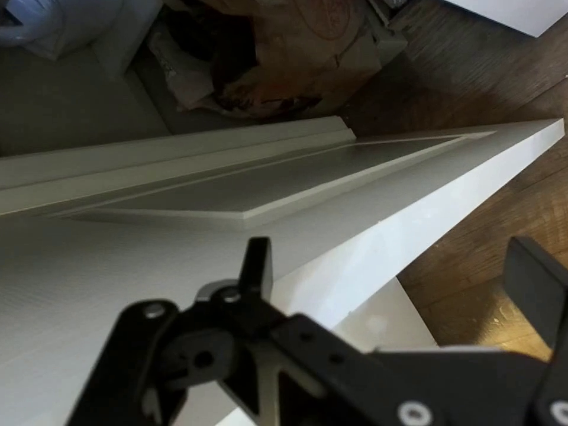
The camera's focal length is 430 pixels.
Operator: distance from camera to the brown paper bag at x=308, y=54? Use mm. Just the number.
Robot: 735
Operator: The surface at x=296, y=349: more than 50 mm from the lens or not? Answer yes or no.
Robot: yes
Operator: Pick the nearer of the surface at x=89, y=166 and the surface at x=147, y=73.
Robot: surface at x=89, y=166
